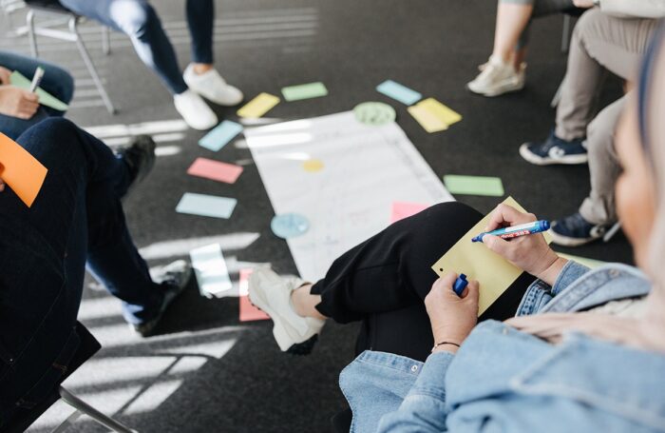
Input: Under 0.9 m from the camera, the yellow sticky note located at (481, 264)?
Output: No
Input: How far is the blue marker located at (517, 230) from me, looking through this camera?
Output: 1.151 m
